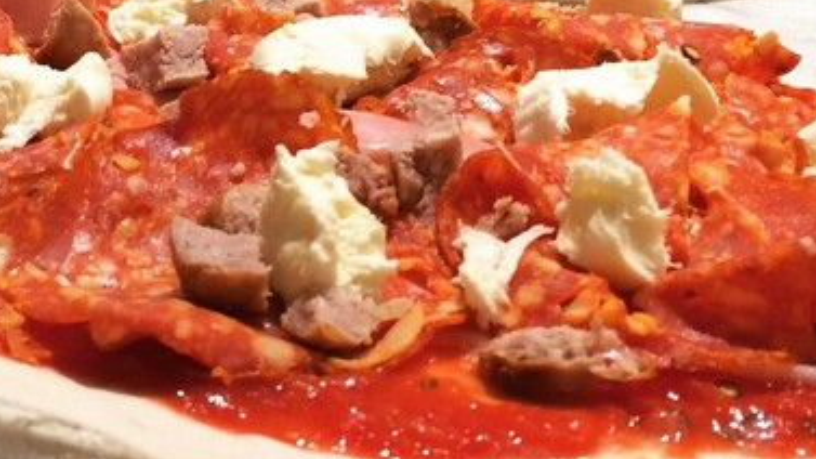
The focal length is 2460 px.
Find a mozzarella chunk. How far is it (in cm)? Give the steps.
Location: (609, 96)
Edges: (516, 111), (708, 83)
Apparent size = sqrt((708 - 516)^2 + (111 - 83)^2) = 194 px
Actual size: about 5.2 cm
Distance from the camera = focal length * actual size / apparent size = 2460 * 5.2 / 194 = 65.9 cm
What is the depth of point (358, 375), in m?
0.581
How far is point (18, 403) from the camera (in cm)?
56.5
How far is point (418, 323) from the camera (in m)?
0.589
